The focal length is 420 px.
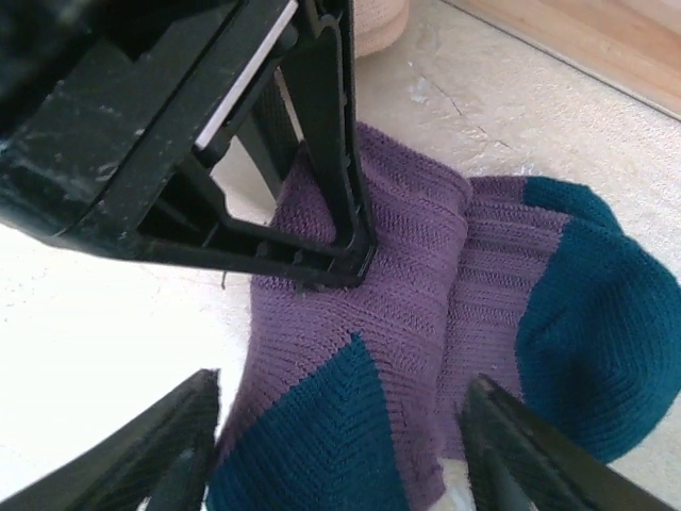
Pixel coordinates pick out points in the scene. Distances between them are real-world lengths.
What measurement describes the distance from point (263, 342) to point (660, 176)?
0.476 feet

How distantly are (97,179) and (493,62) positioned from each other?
0.519 feet

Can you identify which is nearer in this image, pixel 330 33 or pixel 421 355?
pixel 330 33

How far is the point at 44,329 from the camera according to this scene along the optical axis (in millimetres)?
148

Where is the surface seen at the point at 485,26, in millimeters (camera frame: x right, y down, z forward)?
(58, -88, 162)

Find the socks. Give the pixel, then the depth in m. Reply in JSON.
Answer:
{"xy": [426, 320], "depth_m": 0.104}

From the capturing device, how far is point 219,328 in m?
0.143

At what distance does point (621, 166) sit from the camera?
0.478ft

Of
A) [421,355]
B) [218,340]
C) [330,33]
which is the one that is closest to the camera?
[330,33]

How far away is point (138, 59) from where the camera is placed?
4.2 centimetres

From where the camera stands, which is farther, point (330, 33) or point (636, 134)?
point (636, 134)

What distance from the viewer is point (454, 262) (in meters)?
0.112

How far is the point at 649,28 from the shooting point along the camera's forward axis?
130 millimetres

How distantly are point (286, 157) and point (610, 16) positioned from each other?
0.381 ft

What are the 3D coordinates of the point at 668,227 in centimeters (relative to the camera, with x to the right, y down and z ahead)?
(11.1, -0.9, 14.0)

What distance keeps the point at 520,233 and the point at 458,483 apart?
0.256ft

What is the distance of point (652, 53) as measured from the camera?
0.136 metres

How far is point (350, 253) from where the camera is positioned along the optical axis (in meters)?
0.101
